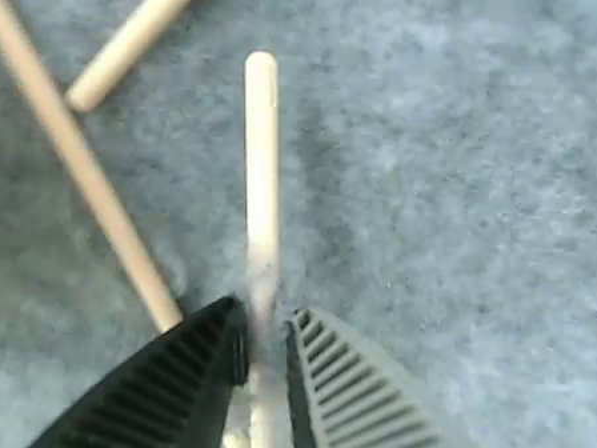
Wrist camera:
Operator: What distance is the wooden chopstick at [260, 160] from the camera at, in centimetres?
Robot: Approx. 12.1 cm
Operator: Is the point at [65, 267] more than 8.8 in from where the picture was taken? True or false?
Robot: False
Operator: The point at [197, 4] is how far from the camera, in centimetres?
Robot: Approx. 11.4 cm
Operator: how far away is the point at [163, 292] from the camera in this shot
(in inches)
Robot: Approx. 5.5 in
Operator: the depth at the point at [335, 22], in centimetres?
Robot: Approx. 11.4 cm
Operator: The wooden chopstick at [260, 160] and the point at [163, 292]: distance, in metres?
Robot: Approx. 0.042 m
